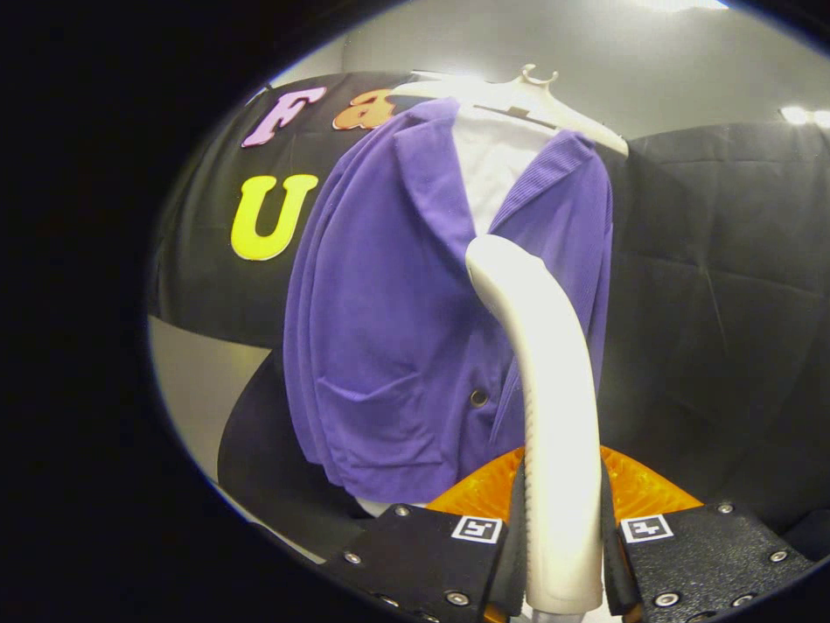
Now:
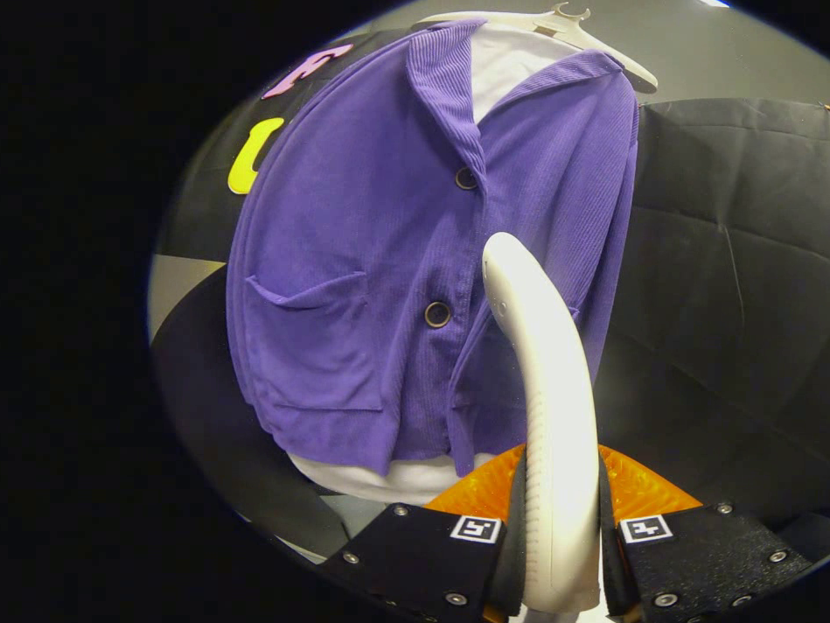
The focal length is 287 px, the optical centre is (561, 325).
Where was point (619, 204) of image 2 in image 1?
[602, 291]
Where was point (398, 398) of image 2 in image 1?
[456, 454]
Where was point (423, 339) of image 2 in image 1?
[471, 415]
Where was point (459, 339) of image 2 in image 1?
[494, 411]
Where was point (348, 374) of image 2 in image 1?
[414, 440]
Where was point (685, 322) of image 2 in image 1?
[677, 359]
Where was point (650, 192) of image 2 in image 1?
[636, 239]
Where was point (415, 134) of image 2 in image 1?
[435, 263]
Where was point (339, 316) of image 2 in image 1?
[404, 404]
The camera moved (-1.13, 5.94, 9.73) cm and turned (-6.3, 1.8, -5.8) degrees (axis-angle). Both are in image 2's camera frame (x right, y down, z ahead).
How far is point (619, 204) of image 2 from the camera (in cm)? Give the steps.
In image 1: (602, 291)
Lens distortion: too large to triangulate
Depth ≈ 27.4 cm
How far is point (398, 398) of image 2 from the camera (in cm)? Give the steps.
In image 1: (456, 454)
Lens distortion: too large to triangulate
Depth ≈ 21.9 cm
